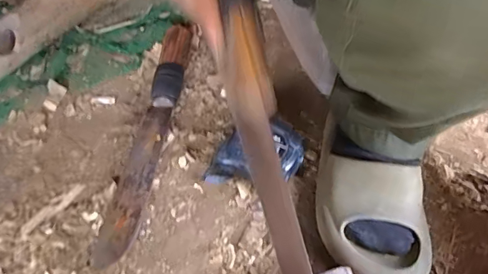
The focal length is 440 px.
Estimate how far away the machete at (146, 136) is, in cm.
55.0
